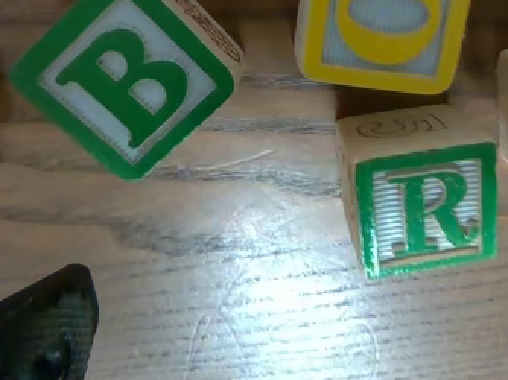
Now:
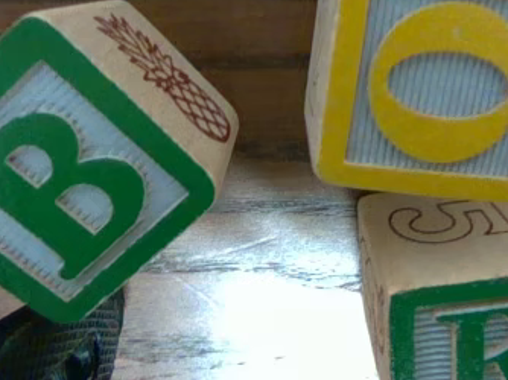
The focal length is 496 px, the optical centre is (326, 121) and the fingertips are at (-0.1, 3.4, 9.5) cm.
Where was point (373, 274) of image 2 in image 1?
[345, 161]
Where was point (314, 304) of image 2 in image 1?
[304, 206]
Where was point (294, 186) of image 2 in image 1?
[286, 110]
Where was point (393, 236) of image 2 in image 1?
[359, 136]
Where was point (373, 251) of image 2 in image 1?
[345, 146]
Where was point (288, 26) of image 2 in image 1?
out of view
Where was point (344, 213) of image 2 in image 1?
[326, 132]
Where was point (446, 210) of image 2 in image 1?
[399, 121]
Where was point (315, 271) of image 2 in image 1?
[304, 179]
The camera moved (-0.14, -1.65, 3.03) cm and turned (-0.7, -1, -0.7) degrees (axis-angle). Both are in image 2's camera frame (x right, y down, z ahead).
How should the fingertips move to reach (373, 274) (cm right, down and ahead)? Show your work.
Same point in image 1: (345, 161)
Lens distortion: small
With the camera's turn undone = (345, 161) rotated by (0.7, 1, 0.7) degrees = (353, 155)
Disparity in y = 155 − 274 = -119 px
Pixels from centre = 155 − 121 = 34 px
Depth = (focal length × move down − pixels from centre × move ahead) / disparity = (496 × (-1.65) − 34 × 3.03) / (-119) = (-818.4 − 103.02) / (-119) = -921.42 / (-119) = 7.7 cm
Right of the camera = (x − centre x) × depth / focal length = (373 − 326) × 7.7 / 496 = 0.7 cm
Down from the camera = (y − centre y) × depth / focal length = (274 − 121) × 7.7 / 496 = 2.4 cm
From the fingertips = (right, down, depth) − fingertips = (0.7, 2.4, 7.7) − (-0.1, 3.4, 9.5) = (0.8, -1.0, -1.8) cm
If I closed now, would that point be between the fingertips? maybe
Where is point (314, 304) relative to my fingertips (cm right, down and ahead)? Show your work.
Same point in image 1: (304, 206)
Lens distortion: small
With the camera's turn undone = (304, 206) rotated by (0.7, 1, 0.7) degrees = (312, 200)
Disparity in y = 200 − 304 = -104 px
Pixels from centre = 200 − 121 = 79 px
Depth = (focal length × move down − pixels from centre × move ahead) / disparity = (496 × (-1.65) − 79 × 3.03) / (-104) = (-818.4 − 239.37) / (-104) = -1057.77 / (-104) = 10.2 cm
Right of the camera = (x − centre x) × depth / focal length = (314 − 326) × 10.2 / 496 = -0.2 cm
Down from the camera = (y − centre y) × depth / focal length = (304 − 121) × 10.2 / 496 = 3.8 cm
From the fingertips = (right, down, depth) − fingertips = (-0.2, 3.8, 10.2) − (-0.1, 3.4, 9.5) = (-0.1, 0.4, 0.7) cm
If I closed now, would that point be between the fingertips? yes
